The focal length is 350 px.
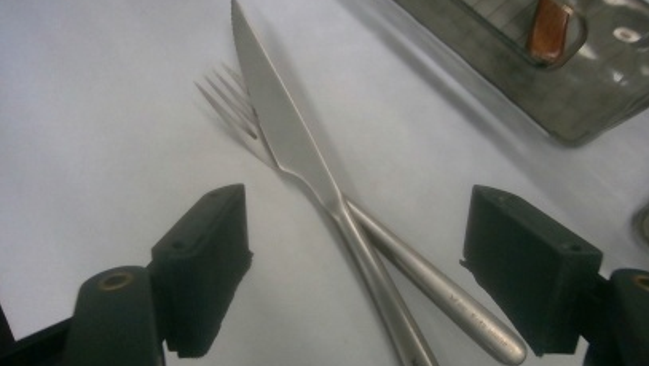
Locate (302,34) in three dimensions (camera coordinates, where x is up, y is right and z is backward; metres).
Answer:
(0.085, -0.013, -0.198)

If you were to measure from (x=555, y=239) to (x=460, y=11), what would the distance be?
0.13m

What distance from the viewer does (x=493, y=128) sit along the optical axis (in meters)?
0.17

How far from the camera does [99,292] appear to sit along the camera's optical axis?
6.1cm

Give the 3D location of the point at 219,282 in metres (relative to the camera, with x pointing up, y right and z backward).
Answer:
(-0.022, -0.024, -0.078)

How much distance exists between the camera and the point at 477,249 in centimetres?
9.4

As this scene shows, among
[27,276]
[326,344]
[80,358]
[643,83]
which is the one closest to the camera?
[80,358]

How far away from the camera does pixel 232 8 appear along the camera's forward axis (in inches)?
7.20

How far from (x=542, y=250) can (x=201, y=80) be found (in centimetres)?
18.5

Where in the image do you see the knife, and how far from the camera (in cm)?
[286,136], 16.7 cm

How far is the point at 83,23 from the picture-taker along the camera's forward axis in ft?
0.71

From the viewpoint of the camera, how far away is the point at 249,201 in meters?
0.18

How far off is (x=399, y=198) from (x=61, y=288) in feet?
0.57

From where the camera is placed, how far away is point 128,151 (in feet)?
0.62

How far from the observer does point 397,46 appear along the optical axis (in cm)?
19.0

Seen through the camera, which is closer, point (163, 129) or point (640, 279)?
point (640, 279)

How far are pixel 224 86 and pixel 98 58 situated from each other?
0.08m

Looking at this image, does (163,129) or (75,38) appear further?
(75,38)
